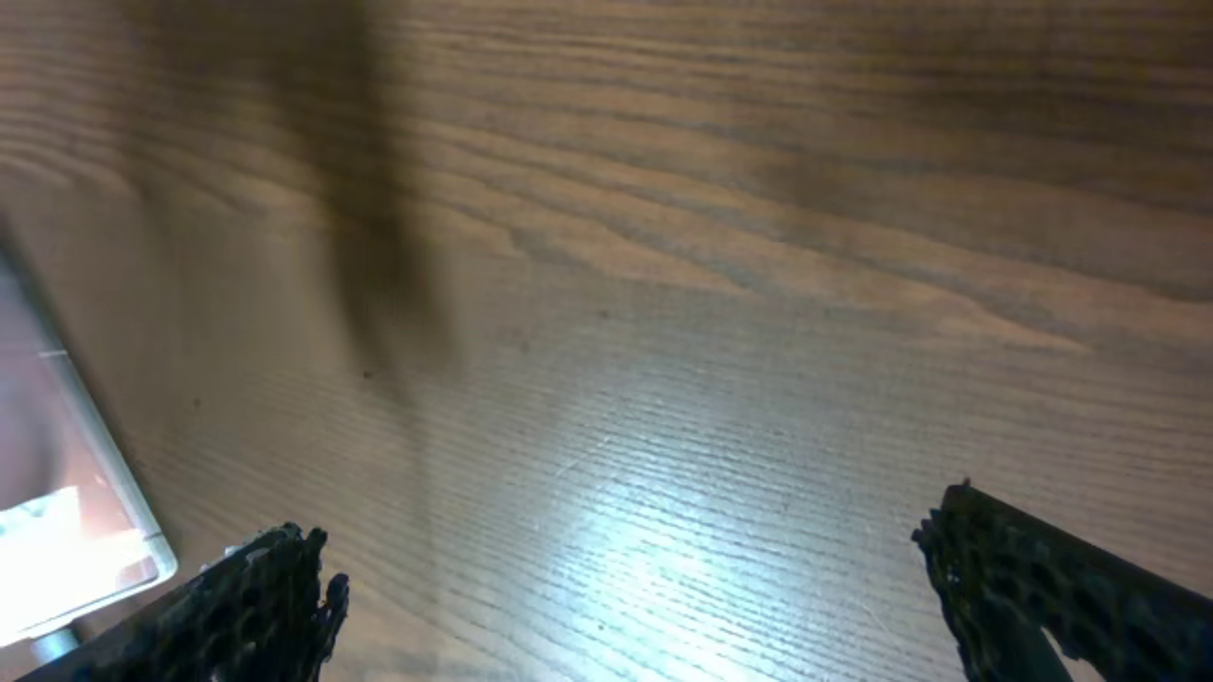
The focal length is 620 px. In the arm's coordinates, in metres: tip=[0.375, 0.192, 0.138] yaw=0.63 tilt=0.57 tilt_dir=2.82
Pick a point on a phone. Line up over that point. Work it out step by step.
Phone: pixel (86, 556)
Going straight down, the gripper lands at: (738, 439)
Gap right in the picture ≈ -0.170 m
Gap up in the picture ≈ -0.027 m
Picture right, in the arm's axes = (cos(yaw), sin(yaw)) = (cos(0.63), sin(0.63)) = (0.808, 0.589)
Picture up, in the arm's axes = (-sin(yaw), cos(yaw)) = (-0.589, 0.808)
Move = gap right × picture right + gap up × picture up = -0.170 × (0.808, 0.589) + (-0.027) × (-0.589, 0.808) = (-0.121, -0.122) m
Goal = tip + move = (0.375, 0.192) + (-0.121, -0.122) = (0.254, 0.070) m
Distance to move = √((-0.121)² + (-0.122)²) = 0.172 m
Lined up before moving (within 0.02 m)? 0.172 ≥ 0.02, so no
